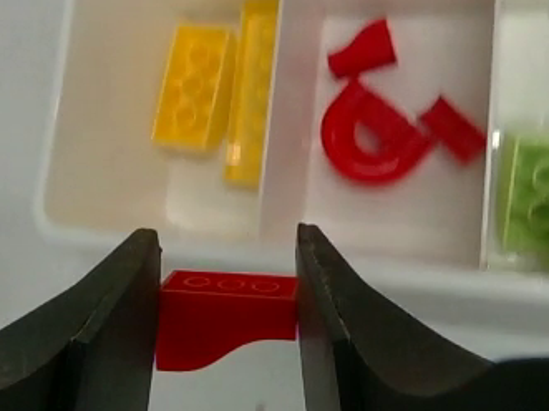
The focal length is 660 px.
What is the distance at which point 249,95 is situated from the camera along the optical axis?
32.5 centimetres

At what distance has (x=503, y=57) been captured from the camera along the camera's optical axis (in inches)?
11.82

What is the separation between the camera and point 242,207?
33.5cm

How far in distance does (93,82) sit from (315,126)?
0.356ft

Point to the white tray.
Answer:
(133, 227)

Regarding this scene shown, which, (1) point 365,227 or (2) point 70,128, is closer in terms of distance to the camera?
(2) point 70,128

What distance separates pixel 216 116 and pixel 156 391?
14.5 cm

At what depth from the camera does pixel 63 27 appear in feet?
0.888

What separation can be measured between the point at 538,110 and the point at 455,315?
0.327 feet

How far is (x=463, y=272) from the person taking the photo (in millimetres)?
214

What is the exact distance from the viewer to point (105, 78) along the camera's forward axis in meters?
0.293

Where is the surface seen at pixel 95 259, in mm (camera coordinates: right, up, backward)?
(-99, -30, -363)

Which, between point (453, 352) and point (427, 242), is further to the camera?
point (427, 242)

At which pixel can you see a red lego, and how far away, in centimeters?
(216, 319), 14.0 centimeters

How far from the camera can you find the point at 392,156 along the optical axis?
0.297 metres

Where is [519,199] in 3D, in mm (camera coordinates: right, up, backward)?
(101, 3, -273)

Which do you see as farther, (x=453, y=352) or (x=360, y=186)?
(x=360, y=186)

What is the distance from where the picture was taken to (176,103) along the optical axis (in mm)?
328

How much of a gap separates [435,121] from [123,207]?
15.1cm
